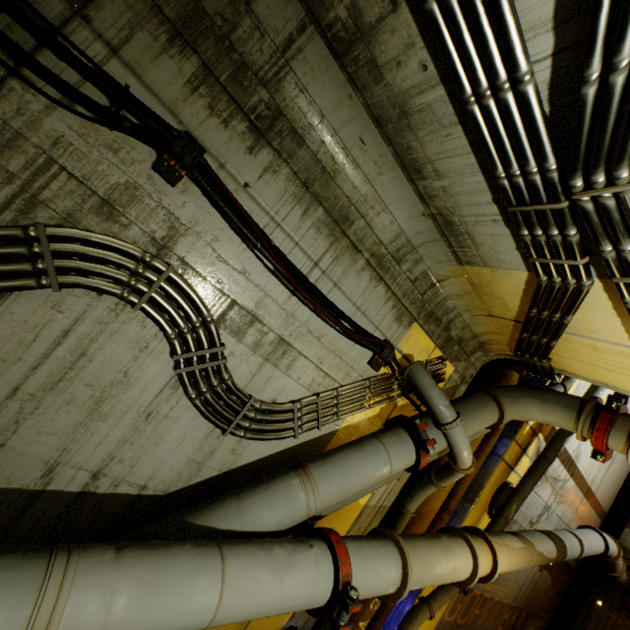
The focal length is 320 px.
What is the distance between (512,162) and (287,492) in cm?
326

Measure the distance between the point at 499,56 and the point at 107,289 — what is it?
9.59 ft

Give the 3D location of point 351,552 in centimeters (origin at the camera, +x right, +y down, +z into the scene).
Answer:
(35, 223, 295)

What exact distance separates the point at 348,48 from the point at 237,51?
895 millimetres

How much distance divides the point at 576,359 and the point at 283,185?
405cm

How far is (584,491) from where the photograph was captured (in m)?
9.55

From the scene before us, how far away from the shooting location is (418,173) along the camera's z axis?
2963 millimetres

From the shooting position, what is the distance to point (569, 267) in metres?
2.62

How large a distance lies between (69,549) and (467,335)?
4.88m

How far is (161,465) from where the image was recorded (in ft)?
9.71

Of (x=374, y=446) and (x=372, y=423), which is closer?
(x=374, y=446)

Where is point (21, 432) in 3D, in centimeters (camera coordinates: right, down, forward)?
(-222, 89, 238)

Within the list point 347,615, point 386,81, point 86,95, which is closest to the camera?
point 86,95

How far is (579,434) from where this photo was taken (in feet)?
13.6

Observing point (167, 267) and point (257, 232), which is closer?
point (167, 267)

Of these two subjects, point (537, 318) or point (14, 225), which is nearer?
point (14, 225)

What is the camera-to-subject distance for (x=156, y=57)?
2.28 meters

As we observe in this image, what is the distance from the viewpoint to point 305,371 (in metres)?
3.54

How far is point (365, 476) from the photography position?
3.31 metres

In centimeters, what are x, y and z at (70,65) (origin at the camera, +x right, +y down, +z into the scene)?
(-157, -161, 203)

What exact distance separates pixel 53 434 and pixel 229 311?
166 centimetres

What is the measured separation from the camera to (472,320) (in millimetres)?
4574

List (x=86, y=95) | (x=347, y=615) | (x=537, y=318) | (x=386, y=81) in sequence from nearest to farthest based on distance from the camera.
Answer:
(x=86, y=95), (x=386, y=81), (x=347, y=615), (x=537, y=318)
